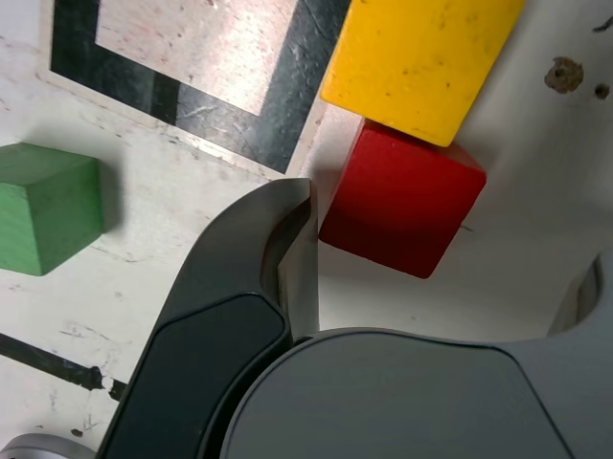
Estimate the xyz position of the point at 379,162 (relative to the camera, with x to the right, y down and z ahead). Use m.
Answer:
(0.022, -0.019, 0.107)

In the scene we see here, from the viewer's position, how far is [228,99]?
14.7cm

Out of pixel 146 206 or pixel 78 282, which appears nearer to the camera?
pixel 146 206

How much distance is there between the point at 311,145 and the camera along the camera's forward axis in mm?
149

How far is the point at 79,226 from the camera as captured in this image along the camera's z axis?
168 millimetres

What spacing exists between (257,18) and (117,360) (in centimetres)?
20.5

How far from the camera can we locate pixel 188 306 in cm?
7.4

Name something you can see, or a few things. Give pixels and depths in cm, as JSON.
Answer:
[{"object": "yellow block", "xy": [421, 57], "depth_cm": 9.7}, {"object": "small red solid block", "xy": [402, 205], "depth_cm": 11.0}, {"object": "small green solid block", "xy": [43, 205], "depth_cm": 14.5}]

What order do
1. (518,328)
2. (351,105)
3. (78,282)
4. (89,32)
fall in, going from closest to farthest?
(351,105) < (89,32) < (518,328) < (78,282)

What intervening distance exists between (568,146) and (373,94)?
0.272ft

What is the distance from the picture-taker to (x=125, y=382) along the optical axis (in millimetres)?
233

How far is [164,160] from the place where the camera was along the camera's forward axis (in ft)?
0.535

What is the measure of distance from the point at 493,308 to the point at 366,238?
0.293ft

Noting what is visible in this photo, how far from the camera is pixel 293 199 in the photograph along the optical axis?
0.338ft

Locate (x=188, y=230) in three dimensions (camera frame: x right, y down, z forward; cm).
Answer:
(-5.4, 0.0, 17.6)

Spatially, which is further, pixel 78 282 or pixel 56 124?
pixel 78 282

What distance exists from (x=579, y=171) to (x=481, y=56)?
0.243 ft

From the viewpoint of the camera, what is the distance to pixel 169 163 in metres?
0.163
